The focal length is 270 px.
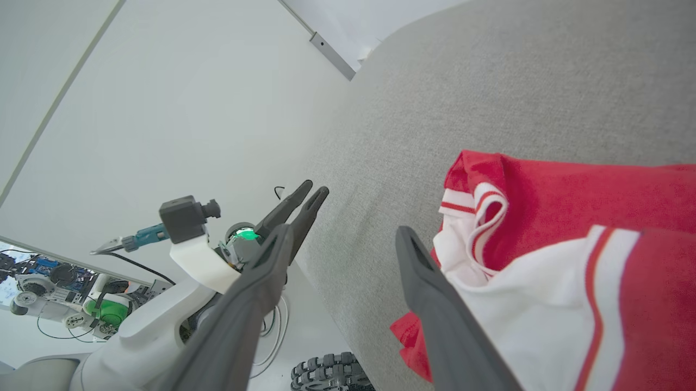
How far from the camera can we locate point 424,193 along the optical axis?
9.03 inches

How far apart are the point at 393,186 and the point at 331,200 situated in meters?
0.101

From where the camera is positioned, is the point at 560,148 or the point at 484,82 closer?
the point at 560,148

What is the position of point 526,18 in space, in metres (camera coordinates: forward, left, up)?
(0.232, -0.162, 0.164)

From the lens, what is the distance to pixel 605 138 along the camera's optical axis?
150 mm

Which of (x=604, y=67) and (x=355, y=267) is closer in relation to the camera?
(x=604, y=67)

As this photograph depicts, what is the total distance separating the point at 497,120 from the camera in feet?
0.675

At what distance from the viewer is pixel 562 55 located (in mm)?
190

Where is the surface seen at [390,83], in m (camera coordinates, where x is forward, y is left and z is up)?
(0.339, -0.055, 0.147)

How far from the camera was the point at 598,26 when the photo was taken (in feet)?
0.592

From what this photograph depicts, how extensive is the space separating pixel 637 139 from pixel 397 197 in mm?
163

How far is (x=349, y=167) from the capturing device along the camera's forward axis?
0.330m

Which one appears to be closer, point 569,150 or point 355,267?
point 569,150

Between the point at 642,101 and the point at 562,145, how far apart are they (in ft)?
0.152

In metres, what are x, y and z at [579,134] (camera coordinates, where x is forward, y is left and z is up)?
(0.161, -0.145, 0.040)

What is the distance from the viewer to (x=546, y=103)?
183 mm

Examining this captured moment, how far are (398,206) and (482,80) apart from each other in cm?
13.6

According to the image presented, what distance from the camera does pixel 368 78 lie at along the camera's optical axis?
0.394m

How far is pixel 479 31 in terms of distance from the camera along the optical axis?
26.6 cm

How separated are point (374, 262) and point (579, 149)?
17.2 centimetres

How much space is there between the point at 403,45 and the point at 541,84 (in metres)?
0.226
